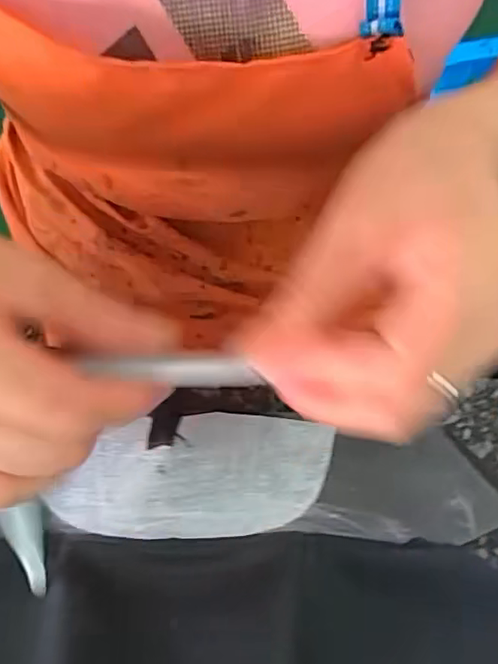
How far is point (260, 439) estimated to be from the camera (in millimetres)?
269

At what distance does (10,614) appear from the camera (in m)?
0.255

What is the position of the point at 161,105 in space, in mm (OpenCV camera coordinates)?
(-34, -84, 248)

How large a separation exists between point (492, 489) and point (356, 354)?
14.7cm

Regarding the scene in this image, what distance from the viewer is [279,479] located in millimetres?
264

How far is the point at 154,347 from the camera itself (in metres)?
0.197

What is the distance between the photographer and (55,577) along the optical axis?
25.6 centimetres

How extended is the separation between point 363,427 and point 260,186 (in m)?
0.173

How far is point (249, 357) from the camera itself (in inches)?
7.00

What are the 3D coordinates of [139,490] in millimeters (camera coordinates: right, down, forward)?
(-49, 76, 254)

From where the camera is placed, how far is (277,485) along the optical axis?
10.35 inches

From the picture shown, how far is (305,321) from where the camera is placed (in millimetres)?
172

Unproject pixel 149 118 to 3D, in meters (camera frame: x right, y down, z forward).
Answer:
(-0.040, -0.082, 0.256)

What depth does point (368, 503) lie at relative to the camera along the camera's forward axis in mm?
264
